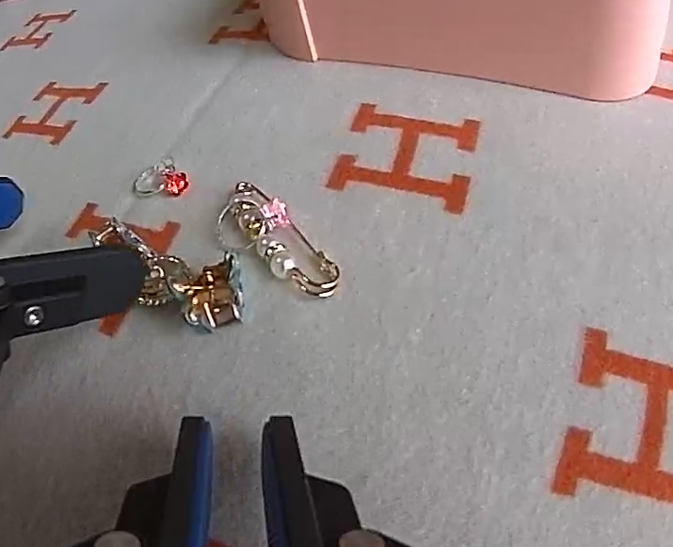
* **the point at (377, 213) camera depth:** 176 mm
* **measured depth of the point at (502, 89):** 204 mm
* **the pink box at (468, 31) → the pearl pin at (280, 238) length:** 104 mm
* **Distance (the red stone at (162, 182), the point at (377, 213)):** 79 mm
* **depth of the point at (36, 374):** 158 mm
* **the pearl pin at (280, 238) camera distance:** 174 mm
